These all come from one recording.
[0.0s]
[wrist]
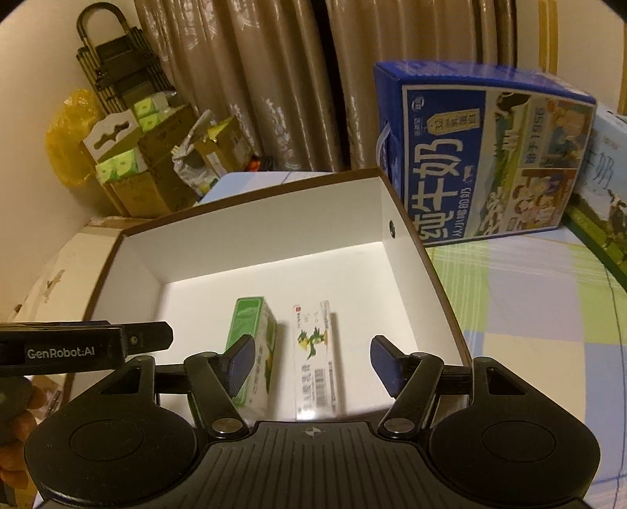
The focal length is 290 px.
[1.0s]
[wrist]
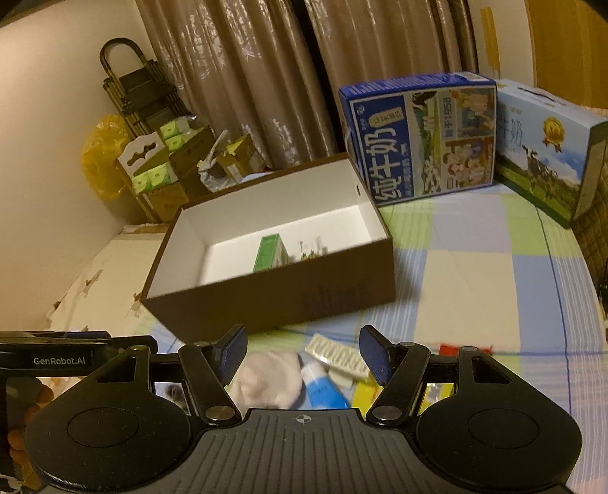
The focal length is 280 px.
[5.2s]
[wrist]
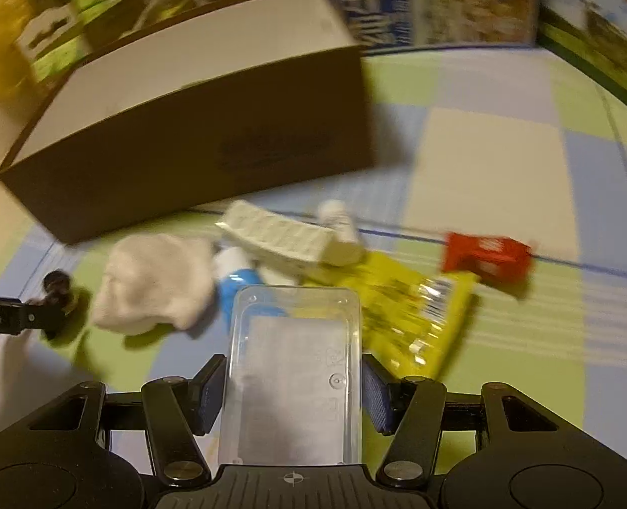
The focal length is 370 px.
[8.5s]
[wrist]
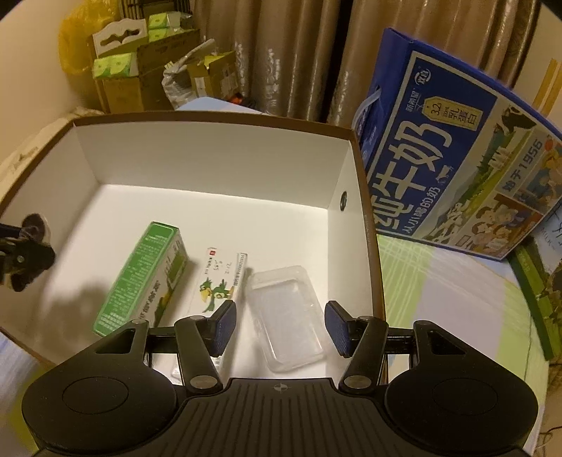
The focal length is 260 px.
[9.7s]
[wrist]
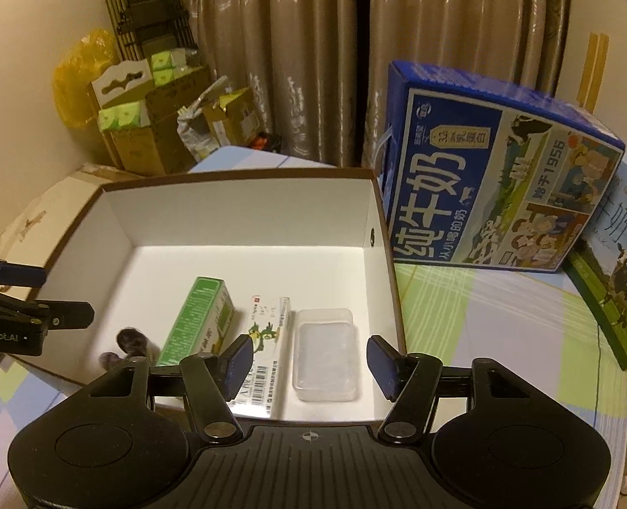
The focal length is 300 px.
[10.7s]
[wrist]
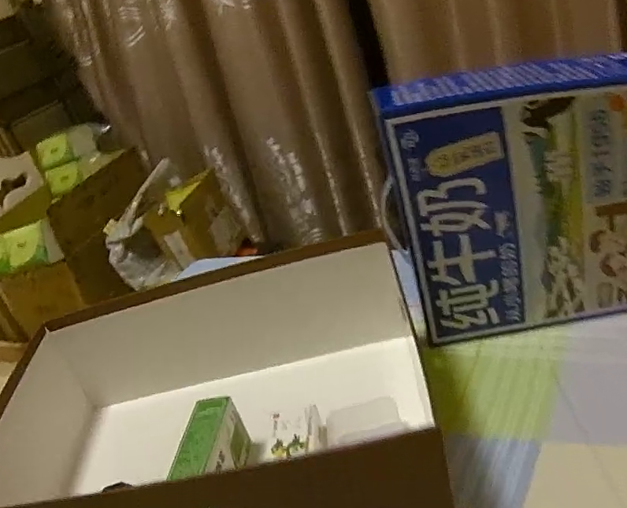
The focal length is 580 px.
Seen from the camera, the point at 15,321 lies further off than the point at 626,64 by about 98.9 cm.
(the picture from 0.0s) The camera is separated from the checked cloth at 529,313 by 27.5 cm.
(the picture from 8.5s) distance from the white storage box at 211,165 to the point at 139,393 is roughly 26.8 cm
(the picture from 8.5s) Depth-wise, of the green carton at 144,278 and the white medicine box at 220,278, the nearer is the green carton.
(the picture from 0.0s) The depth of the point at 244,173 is 58.6 cm.
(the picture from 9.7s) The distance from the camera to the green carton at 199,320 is 25.8 cm.
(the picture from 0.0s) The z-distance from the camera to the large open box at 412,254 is 25.2 cm.
